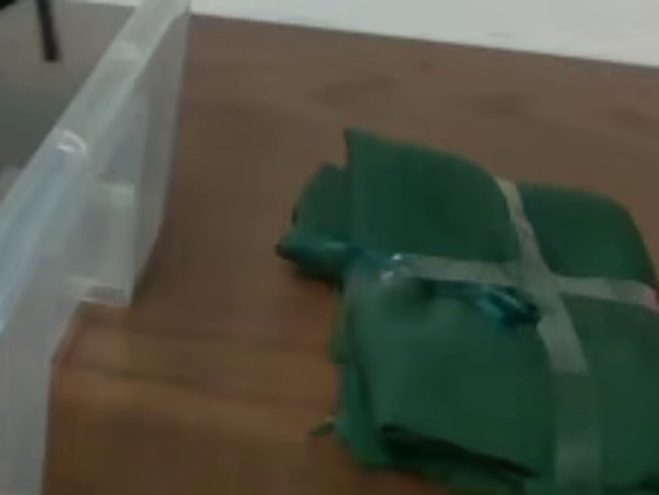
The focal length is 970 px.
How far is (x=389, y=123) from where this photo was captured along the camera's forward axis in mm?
520

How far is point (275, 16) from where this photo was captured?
1.992 feet

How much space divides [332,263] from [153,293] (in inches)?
2.94

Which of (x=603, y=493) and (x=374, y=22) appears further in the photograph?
(x=374, y=22)

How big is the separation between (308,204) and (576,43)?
0.299 metres

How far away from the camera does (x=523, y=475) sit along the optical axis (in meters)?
0.304

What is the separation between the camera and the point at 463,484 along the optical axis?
1.056ft

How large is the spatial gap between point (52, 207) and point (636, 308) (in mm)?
230

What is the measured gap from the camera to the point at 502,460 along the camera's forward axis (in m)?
0.293

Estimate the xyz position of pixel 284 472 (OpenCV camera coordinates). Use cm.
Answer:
(-1.5, 7.3, 32.0)

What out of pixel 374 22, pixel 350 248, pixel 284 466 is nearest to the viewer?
pixel 284 466

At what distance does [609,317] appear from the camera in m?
0.342

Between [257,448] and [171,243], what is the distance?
119 mm

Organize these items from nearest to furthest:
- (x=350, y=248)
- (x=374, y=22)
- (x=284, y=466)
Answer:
1. (x=284, y=466)
2. (x=350, y=248)
3. (x=374, y=22)

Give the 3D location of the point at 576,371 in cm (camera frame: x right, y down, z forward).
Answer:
(7.6, 3.8, 30.9)

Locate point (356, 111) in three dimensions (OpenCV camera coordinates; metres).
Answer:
(0.014, -0.074, 0.525)

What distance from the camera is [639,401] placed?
1.006 feet

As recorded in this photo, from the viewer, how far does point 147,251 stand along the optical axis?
39.9 centimetres

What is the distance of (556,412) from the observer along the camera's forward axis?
29.7cm

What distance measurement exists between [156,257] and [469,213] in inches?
5.11

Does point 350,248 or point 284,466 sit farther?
point 350,248

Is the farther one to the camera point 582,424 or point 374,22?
point 374,22

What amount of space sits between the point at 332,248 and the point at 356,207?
1.8 cm
